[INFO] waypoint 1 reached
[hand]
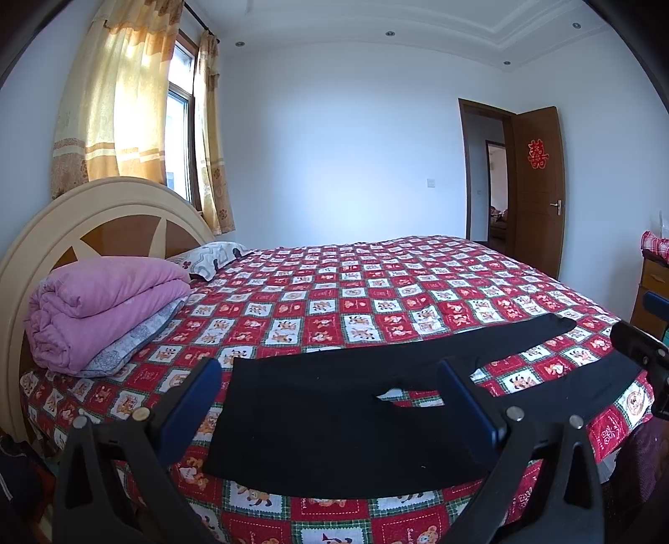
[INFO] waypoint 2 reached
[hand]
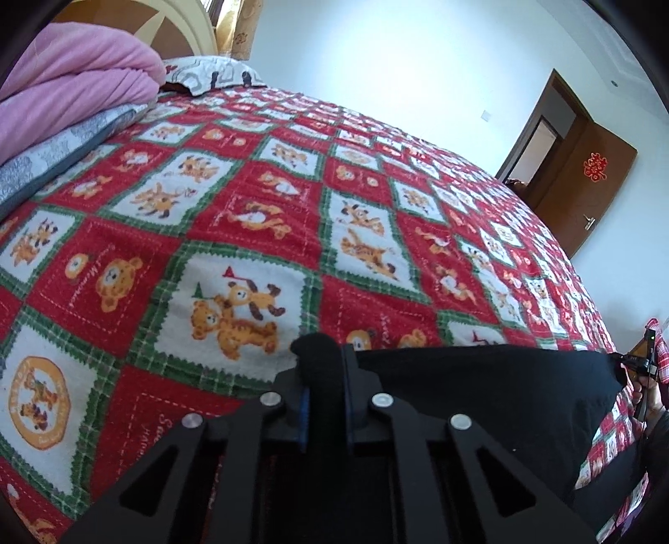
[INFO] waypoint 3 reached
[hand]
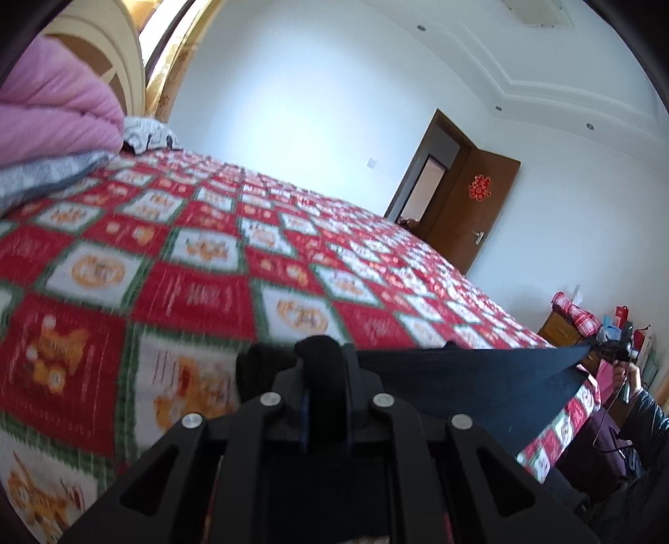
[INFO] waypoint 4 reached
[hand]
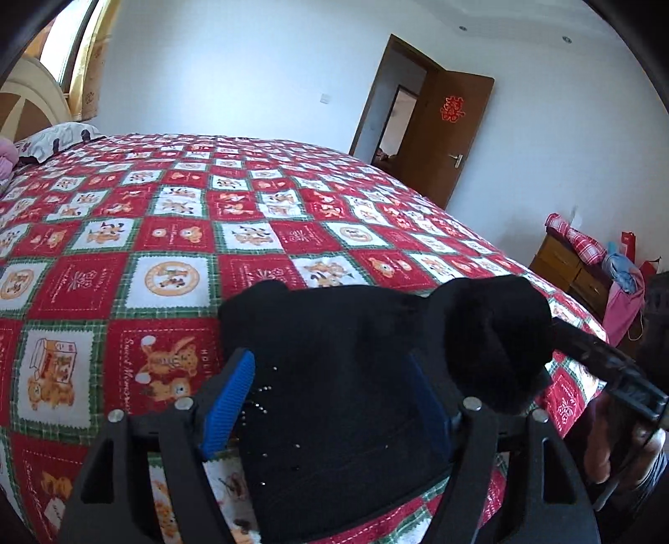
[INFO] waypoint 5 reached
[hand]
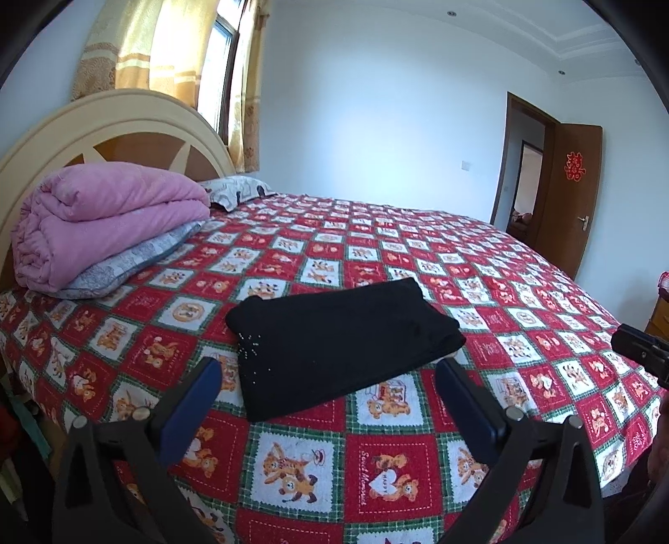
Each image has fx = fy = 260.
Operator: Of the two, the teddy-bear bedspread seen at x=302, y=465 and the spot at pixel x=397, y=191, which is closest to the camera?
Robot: teddy-bear bedspread seen at x=302, y=465
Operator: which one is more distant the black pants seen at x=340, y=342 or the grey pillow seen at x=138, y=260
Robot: grey pillow
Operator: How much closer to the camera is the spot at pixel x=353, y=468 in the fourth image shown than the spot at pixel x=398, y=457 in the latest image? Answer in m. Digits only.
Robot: 0.07
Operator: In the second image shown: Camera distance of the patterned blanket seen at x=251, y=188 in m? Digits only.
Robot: 0.21
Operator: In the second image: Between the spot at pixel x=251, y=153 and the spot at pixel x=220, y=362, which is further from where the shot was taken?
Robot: spot at pixel x=251, y=153
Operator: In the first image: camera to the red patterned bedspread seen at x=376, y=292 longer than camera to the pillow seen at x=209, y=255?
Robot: No.
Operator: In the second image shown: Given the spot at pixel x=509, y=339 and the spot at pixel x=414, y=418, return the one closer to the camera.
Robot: spot at pixel x=414, y=418
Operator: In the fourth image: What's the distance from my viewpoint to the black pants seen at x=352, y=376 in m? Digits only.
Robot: 0.15
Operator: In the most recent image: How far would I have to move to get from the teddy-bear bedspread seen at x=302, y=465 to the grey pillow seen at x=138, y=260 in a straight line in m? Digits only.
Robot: 0.42
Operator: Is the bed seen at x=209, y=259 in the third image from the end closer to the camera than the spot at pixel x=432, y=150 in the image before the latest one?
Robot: Yes.
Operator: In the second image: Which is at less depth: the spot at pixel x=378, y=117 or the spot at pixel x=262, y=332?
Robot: spot at pixel x=262, y=332
